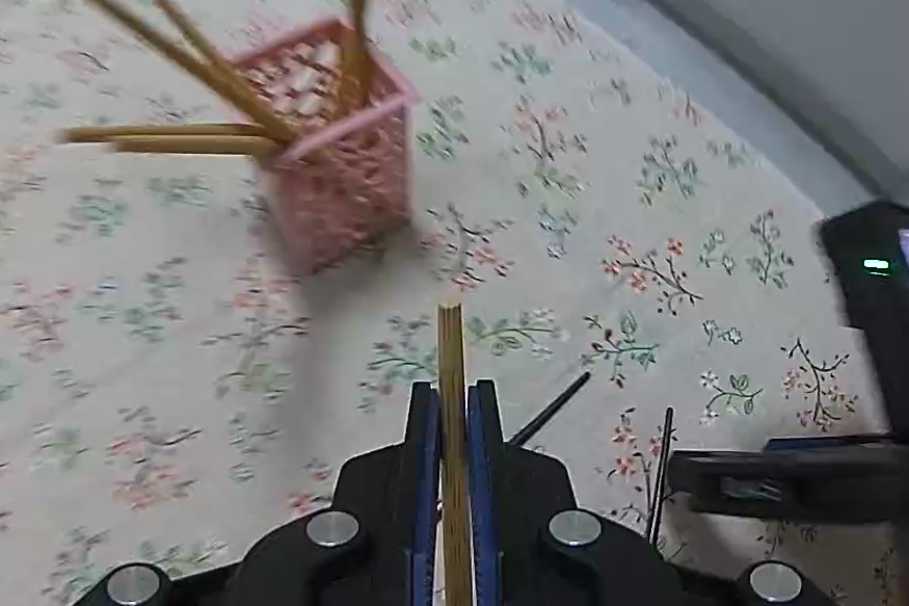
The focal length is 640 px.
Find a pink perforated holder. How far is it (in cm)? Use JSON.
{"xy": [341, 182], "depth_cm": 29.1}
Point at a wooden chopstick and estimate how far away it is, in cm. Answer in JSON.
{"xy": [456, 589], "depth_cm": 13.2}
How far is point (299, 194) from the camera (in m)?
0.278
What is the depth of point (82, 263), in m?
0.327
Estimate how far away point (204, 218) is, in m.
0.349
